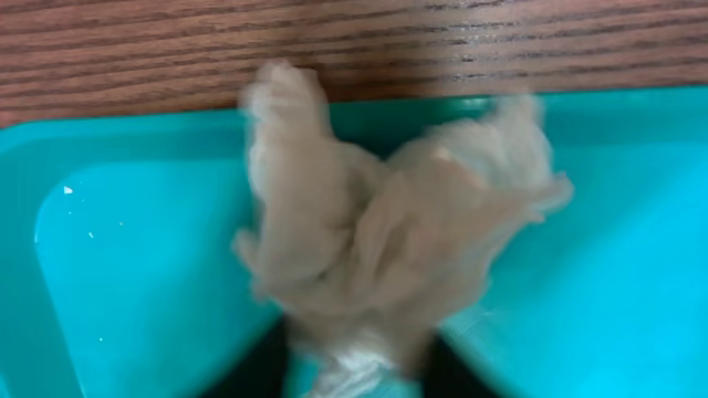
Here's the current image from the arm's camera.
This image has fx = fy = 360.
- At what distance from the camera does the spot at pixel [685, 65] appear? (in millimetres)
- Roughly 87 mm from the viewpoint.
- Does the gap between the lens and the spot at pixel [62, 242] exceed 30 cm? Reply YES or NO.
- NO
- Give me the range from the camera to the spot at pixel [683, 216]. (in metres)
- I'd say 0.095 m.
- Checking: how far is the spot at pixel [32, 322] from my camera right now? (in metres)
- The depth is 0.124 m.
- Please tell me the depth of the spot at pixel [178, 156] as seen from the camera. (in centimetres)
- That's 10.4 cm.
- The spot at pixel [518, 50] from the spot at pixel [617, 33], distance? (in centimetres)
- Close to 2.4 cm.
